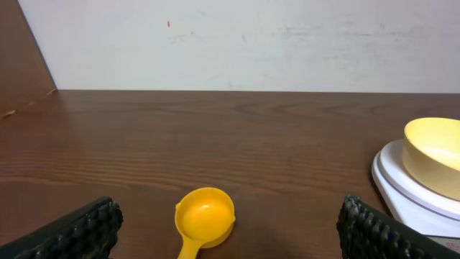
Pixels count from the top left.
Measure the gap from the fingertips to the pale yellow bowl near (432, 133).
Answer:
The gap is 341 mm.
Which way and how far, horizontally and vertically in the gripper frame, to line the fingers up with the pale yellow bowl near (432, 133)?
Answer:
Move 266 mm to the right and 67 mm down.
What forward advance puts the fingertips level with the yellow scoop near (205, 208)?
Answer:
Approx. 139 mm.
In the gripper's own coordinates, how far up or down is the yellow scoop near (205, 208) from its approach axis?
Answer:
In the gripper frame, the vertical correction needed to align with the yellow scoop near (205, 208) is 137 mm down.
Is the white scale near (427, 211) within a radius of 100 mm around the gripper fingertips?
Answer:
Nope
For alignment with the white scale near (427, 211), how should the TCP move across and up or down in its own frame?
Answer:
The alignment correction needed for the white scale near (427, 211) in the gripper's own frame is 214 mm to the right and 120 mm down.
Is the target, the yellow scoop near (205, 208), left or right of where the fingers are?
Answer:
I'm going with left.
